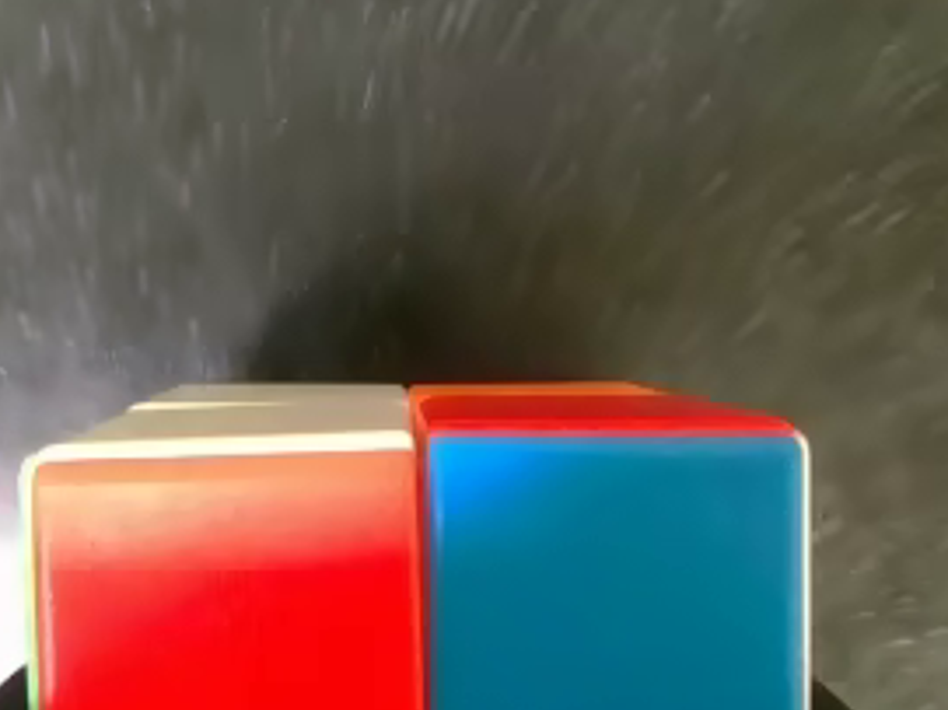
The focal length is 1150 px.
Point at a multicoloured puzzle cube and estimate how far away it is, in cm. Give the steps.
Location: (418, 669)
Endpoints: (33, 659), (806, 659)
Span in the image = 806 − 33 = 773 px
Real span ≈ 4.9 cm
Distance = focal length × real span / span in the image = 1150 × 4.9 / 773 = 7.3 cm
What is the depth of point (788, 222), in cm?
14.4
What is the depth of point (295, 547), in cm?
7.2
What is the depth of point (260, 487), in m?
0.072
